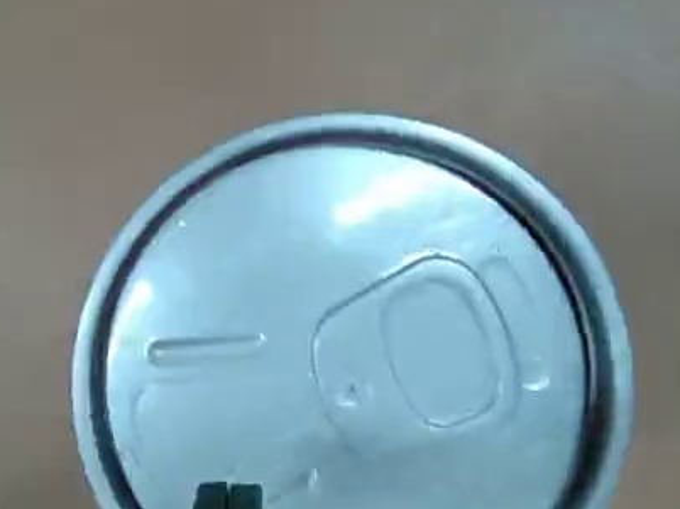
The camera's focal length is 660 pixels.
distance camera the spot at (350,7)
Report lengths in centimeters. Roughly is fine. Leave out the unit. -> 40
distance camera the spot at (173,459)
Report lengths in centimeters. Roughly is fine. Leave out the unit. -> 19
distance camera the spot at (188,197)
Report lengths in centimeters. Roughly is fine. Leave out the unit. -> 19
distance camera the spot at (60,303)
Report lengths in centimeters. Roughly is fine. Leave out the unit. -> 39
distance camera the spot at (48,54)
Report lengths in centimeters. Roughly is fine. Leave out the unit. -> 39
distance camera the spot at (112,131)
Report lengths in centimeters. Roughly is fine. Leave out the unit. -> 39
